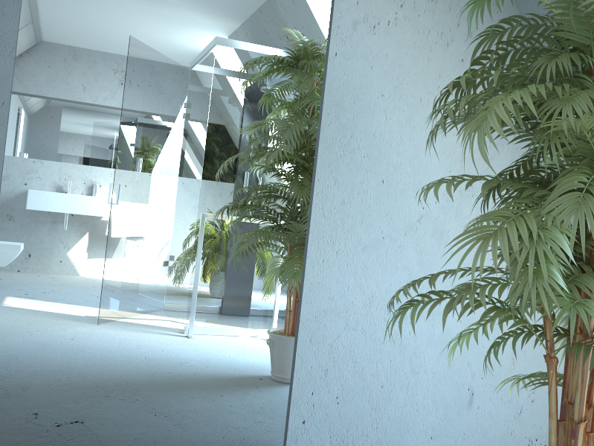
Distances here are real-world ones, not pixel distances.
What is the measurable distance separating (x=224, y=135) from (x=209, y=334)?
73 centimetres

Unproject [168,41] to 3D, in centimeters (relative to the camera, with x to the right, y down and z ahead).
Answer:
(-46, -65, 234)

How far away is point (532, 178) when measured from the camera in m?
1.72

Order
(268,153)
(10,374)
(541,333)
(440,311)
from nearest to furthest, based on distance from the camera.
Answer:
(541,333) → (10,374) → (268,153) → (440,311)

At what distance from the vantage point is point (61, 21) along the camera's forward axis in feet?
7.28

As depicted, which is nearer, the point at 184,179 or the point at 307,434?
the point at 184,179

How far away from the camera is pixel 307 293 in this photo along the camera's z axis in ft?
8.33

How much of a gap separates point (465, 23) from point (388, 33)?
14.2 inches

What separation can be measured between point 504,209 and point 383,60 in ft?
4.28

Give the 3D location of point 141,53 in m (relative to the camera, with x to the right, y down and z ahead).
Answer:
(-0.55, -0.59, 2.31)

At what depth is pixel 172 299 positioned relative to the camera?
2383 mm

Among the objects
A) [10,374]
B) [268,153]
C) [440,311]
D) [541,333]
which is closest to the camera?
[541,333]

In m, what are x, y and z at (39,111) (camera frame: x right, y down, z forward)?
(-0.87, -0.37, 2.21)

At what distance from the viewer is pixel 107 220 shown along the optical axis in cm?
230

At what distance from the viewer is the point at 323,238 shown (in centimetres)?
255

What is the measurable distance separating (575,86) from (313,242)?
3.91 feet

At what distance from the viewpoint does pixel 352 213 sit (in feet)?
8.50

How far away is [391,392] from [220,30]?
5.12ft

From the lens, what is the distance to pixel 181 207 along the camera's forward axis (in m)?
2.38

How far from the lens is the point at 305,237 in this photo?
8.35 ft

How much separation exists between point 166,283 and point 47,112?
0.71m

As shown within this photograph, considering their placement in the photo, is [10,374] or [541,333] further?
[10,374]

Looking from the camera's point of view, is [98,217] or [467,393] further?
[467,393]
